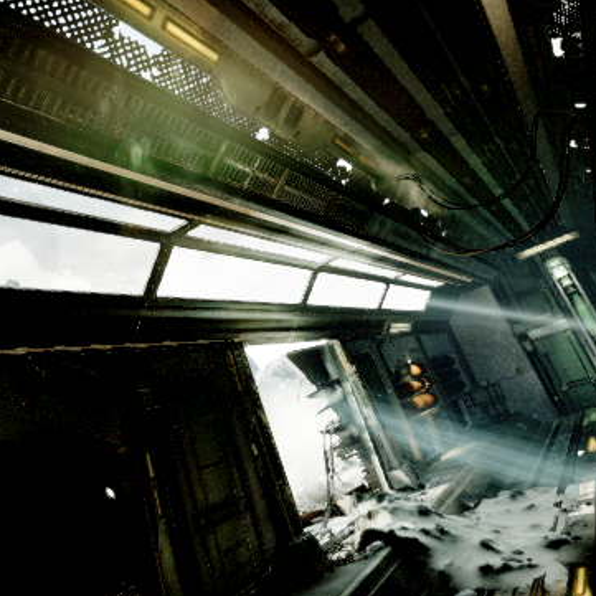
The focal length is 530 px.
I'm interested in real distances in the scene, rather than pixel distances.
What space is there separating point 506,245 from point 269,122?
367 centimetres

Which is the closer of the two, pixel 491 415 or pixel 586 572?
pixel 586 572

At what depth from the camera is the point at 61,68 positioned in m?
2.80

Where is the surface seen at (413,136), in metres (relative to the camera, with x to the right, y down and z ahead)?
(1.36, -1.98, 6.42)

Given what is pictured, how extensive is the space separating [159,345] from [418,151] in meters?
4.64

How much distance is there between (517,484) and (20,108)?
1023 cm

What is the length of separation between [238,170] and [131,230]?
1.16 metres

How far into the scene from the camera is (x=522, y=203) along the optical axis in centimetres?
1307

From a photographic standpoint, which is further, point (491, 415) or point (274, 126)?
point (491, 415)

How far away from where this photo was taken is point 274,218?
5818 mm

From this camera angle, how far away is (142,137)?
360 cm

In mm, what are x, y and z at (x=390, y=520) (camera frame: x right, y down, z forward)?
(1078, 2719, 7540)

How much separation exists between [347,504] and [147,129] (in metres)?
7.68

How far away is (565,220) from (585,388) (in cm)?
476

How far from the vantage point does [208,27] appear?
3483 mm

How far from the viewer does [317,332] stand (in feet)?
31.4

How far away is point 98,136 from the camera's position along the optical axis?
327 cm

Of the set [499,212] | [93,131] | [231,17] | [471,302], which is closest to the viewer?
[93,131]

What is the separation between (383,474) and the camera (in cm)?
993

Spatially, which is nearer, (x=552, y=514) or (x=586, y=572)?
(x=586, y=572)

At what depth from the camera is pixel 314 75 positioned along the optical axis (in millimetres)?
4981

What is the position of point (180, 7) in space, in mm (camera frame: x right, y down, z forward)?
(-771, -1947, 3204)

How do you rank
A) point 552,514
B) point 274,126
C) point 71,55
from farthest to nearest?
1. point 552,514
2. point 274,126
3. point 71,55
